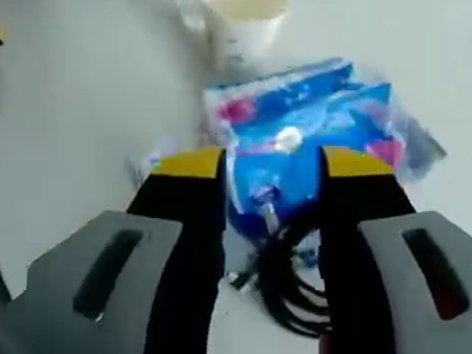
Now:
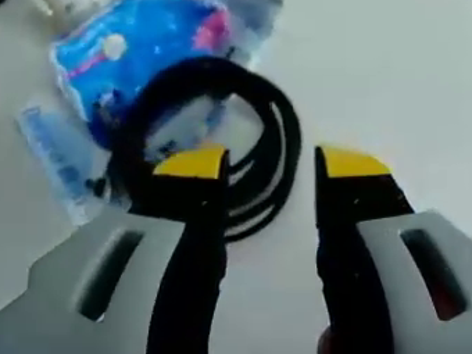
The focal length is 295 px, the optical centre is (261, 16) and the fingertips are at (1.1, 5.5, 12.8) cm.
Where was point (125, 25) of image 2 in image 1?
[309, 124]
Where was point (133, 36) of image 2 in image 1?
[310, 135]
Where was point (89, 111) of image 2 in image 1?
[244, 202]
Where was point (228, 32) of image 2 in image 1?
[393, 165]
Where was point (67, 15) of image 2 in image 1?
[226, 61]
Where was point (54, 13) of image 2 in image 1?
[209, 44]
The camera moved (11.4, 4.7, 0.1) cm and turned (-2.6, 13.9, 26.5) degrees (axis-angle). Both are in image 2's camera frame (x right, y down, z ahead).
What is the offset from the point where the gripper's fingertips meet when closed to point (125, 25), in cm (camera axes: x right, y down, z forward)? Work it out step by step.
Match in image 1: (309, 124)
Lens distortion: too large to triangulate
Estimated depth: about 20.2 cm
Right of the camera: about -10.0 cm
Down from the camera: about 0.7 cm
From the fingertips = (right, down, depth) - fingertips = (-10.0, 0.7, 20.2) - (1.1, 5.5, 12.8) = (-11.1, -4.8, 7.4) cm
Would the fingertips close on that exact spot? no
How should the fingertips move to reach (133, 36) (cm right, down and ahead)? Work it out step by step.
Match in image 1: (310, 135)
Lens distortion: too large to triangulate
Estimated depth: about 20.2 cm
Right of the camera: about -9.3 cm
Down from the camera: about 1.5 cm
From the fingertips = (right, down, depth) - fingertips = (-9.3, 1.5, 20.2) - (1.1, 5.5, 12.8) = (-10.4, -4.0, 7.4) cm
Would the fingertips close on that exact spot? no
